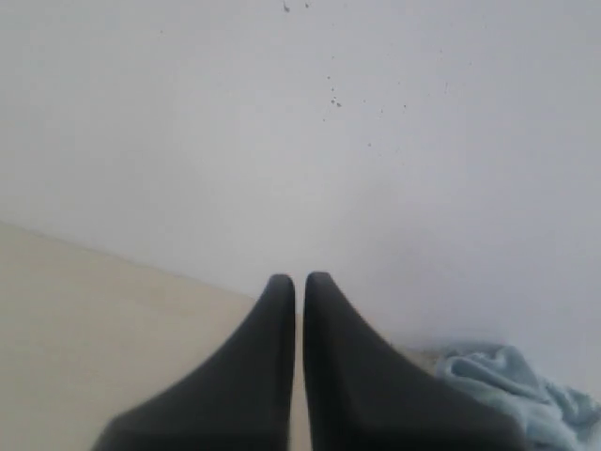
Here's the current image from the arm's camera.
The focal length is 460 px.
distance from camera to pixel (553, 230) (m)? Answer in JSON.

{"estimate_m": 0.710}

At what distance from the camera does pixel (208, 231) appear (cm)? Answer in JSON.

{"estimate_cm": 68.3}

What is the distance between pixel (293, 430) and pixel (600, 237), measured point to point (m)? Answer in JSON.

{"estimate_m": 0.559}

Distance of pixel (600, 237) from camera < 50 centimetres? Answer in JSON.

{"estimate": false}

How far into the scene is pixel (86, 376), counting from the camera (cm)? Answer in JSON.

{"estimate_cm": 43.3}

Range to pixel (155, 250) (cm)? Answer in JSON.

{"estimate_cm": 68.7}

